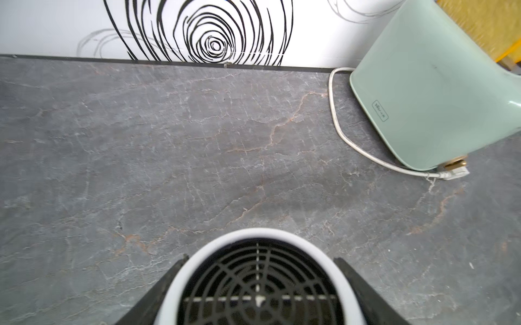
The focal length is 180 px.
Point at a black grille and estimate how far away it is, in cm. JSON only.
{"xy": [259, 282], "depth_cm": 7.2}
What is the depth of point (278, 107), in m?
0.348
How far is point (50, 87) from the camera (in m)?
0.290
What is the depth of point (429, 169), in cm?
33.5
